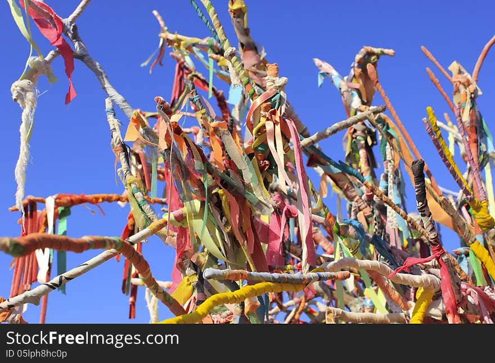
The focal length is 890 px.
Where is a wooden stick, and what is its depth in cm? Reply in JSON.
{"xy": [399, 123], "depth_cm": 183.3}
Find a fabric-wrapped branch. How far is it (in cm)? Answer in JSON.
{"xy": [85, 199], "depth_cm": 193.3}
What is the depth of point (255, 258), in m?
1.483
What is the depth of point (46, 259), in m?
1.775
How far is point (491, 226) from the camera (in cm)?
165.5
